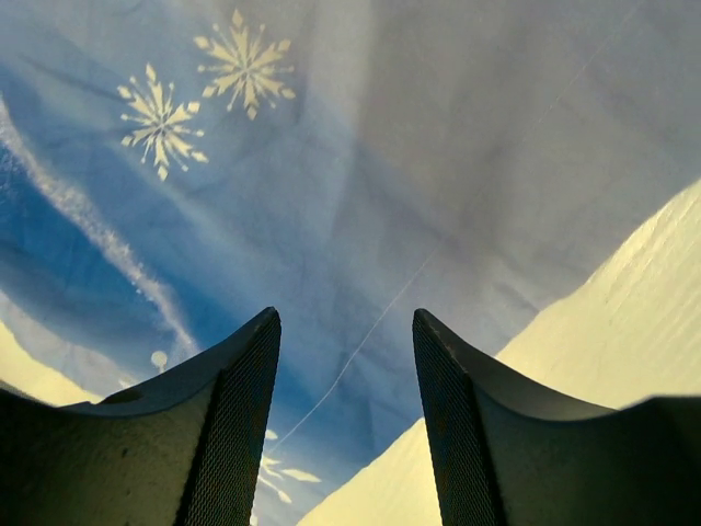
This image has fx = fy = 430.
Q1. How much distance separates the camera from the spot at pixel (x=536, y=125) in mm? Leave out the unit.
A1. 131

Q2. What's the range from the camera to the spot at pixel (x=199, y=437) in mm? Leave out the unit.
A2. 71

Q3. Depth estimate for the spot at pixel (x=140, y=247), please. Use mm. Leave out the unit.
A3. 208

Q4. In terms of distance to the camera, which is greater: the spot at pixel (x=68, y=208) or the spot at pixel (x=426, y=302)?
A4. spot at pixel (x=68, y=208)

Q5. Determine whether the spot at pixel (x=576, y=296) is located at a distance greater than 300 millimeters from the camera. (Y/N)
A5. N.

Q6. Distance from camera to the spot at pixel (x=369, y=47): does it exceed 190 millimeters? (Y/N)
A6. N.

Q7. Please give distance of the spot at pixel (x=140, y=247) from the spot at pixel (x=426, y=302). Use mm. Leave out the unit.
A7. 139

